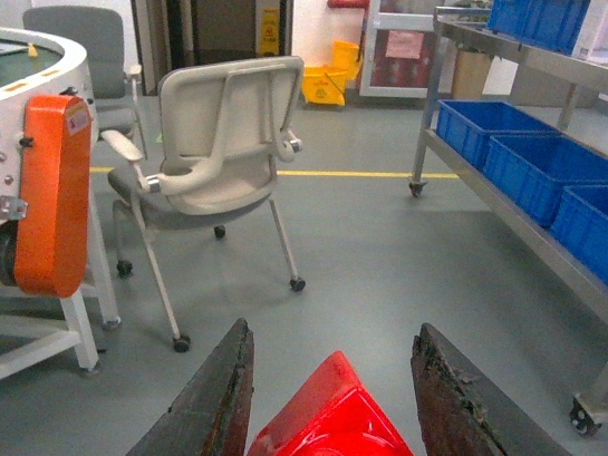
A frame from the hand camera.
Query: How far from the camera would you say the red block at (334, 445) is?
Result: about 8.0 centimeters
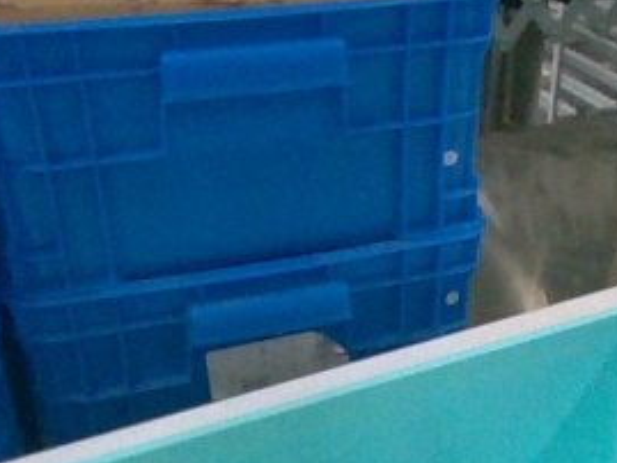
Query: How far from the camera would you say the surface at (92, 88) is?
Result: about 52.3 centimeters
